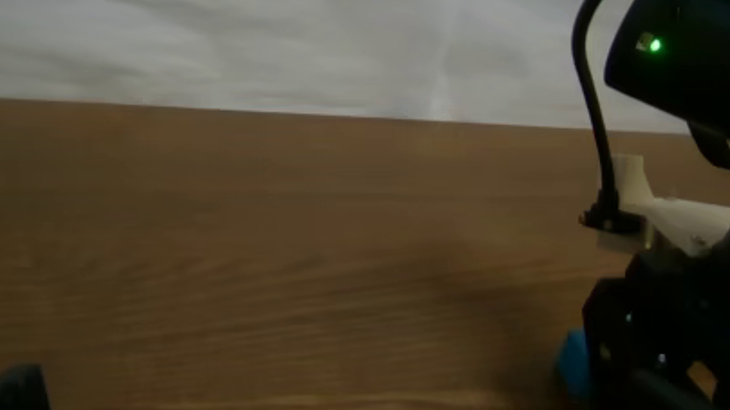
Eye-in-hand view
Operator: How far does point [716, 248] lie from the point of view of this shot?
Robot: 25.8 centimeters
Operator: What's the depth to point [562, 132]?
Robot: 71.7 centimeters
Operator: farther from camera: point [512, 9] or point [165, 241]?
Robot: Point [512, 9]
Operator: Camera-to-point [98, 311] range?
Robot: 34.2 centimeters
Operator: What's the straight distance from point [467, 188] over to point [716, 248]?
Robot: 30.4 centimeters
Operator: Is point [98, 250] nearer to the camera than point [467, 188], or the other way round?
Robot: Point [98, 250]
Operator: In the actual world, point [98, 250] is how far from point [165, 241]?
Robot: 4.5 centimeters
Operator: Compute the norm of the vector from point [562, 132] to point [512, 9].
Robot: 16.7 centimeters
